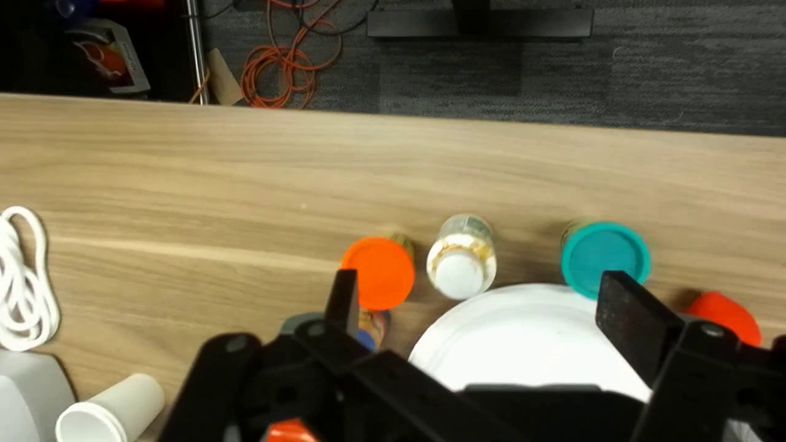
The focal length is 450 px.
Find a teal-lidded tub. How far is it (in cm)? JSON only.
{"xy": [605, 257], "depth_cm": 28.0}
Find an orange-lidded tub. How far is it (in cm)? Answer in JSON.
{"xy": [378, 274], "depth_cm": 30.8}
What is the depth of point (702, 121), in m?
1.240
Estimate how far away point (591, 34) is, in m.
1.248
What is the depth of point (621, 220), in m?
0.320
